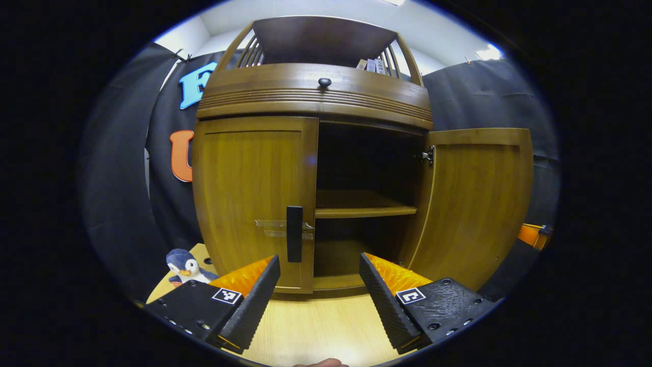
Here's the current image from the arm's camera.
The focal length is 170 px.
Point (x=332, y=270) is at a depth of 480 mm.
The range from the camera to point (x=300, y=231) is 327 mm.
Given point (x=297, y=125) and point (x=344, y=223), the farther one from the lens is point (x=344, y=223).
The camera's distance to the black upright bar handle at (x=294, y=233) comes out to 325 mm.
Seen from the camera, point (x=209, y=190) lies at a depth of 282 mm.
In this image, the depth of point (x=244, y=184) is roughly 295 mm.
